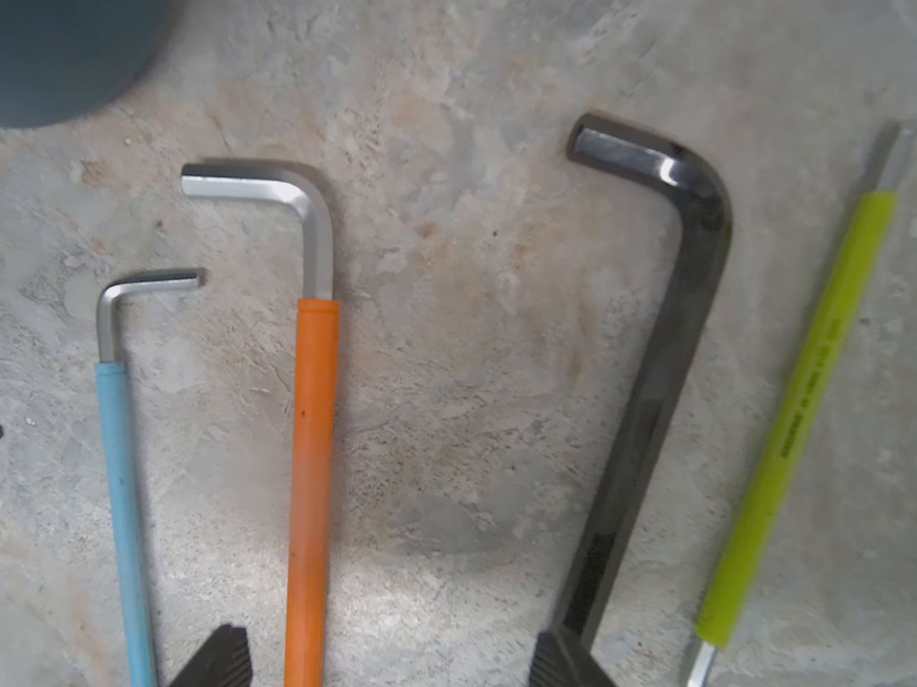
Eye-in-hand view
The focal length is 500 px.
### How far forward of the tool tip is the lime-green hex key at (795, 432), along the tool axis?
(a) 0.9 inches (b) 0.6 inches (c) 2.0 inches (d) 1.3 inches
(c)

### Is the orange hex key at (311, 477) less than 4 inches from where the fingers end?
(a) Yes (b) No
(a)

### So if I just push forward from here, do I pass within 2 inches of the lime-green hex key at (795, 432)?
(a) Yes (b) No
(b)

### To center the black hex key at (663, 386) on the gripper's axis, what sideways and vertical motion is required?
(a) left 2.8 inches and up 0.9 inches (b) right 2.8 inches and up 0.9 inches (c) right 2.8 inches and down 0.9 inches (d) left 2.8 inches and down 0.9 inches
(b)

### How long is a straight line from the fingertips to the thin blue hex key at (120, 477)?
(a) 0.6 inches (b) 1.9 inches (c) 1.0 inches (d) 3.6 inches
(d)

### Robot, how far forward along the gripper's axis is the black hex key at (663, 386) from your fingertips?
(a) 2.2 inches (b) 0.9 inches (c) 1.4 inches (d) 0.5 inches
(a)

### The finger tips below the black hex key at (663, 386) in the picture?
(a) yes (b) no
(a)

